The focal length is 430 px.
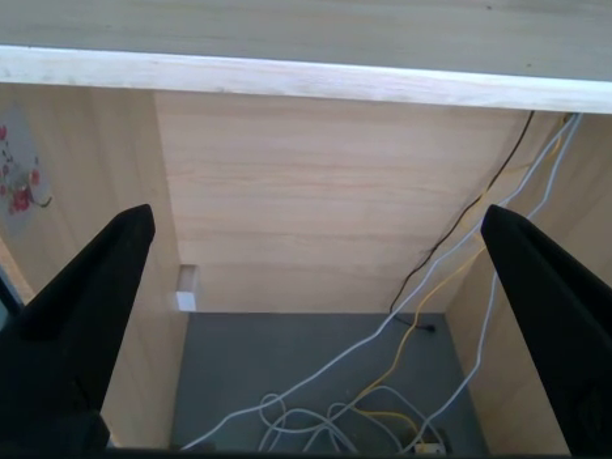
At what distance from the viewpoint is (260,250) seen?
1.08m

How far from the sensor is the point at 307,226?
40.43 inches

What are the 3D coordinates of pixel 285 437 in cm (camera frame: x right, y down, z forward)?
(-5.1, 51.4, 104.5)

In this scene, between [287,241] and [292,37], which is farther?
[287,241]

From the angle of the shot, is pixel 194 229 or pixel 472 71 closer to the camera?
pixel 472 71

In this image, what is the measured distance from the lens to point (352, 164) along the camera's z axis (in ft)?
2.95

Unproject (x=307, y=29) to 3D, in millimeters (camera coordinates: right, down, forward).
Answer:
(1, -107, 230)

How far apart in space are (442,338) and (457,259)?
0.27m

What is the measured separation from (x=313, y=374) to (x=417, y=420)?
0.952ft

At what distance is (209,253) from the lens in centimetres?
107.9

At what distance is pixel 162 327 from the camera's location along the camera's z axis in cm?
90.7

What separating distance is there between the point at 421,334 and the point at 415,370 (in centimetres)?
11.8

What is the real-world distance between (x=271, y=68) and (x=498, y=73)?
11.8 cm

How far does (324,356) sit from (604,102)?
3.423ft

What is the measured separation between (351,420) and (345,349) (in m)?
0.19

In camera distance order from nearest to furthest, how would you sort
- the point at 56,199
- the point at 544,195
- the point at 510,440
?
the point at 56,199
the point at 544,195
the point at 510,440

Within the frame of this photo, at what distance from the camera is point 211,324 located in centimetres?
122.1

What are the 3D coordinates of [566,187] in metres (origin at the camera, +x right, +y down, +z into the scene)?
(0.494, -0.079, 0.827)

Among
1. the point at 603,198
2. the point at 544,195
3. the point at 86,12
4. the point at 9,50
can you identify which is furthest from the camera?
the point at 544,195

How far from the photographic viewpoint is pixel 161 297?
0.89 m

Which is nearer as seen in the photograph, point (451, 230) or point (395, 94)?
point (395, 94)

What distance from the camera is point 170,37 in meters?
0.21

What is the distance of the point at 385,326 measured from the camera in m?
1.25
